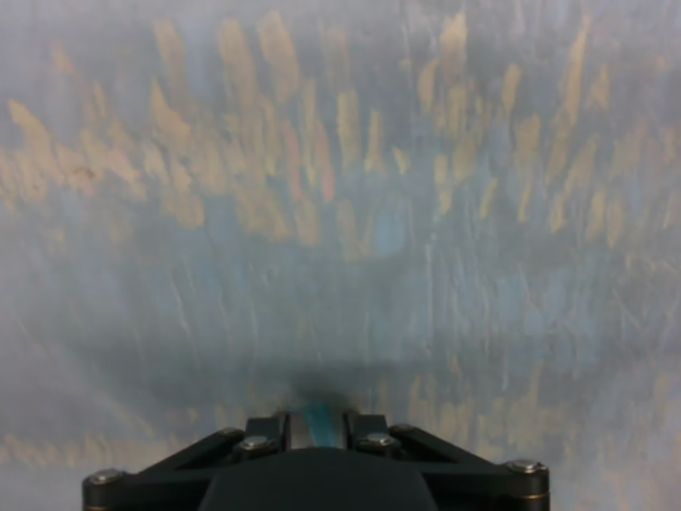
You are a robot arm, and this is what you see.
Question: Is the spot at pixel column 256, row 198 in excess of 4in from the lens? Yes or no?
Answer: Yes

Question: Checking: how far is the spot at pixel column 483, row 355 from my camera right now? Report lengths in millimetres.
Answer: That's 243mm.

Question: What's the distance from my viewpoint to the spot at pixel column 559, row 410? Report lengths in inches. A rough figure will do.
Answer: Somewhere near 11in.

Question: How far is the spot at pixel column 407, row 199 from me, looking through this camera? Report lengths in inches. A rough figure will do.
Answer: Estimated at 8in.

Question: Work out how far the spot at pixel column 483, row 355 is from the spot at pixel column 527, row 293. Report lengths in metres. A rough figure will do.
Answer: They're about 0.03m apart.

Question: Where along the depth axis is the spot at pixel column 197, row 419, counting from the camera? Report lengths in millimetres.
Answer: It's 259mm away.

